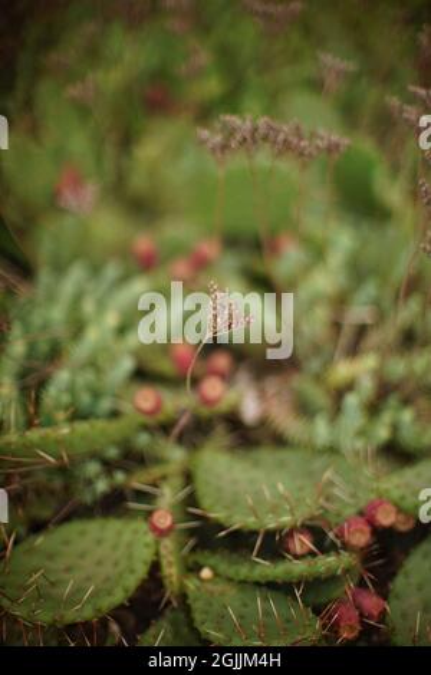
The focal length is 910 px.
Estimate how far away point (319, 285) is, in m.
0.69
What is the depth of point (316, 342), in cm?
68.7
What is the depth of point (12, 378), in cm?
60.8
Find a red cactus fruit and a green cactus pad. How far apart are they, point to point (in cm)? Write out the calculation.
Red cactus fruit: pixel (344, 619), depth ≈ 52.9 cm
Green cactus pad: pixel (279, 487), depth ≈ 57.8 cm
Offset in the image plane ≈ 7.7 cm
Depth offset = 57.8 − 52.9 = 4.9 cm
Distance = √(offset in the image plane² + depth offset²) = √(7.7² + 4.9²) = 9.1 cm
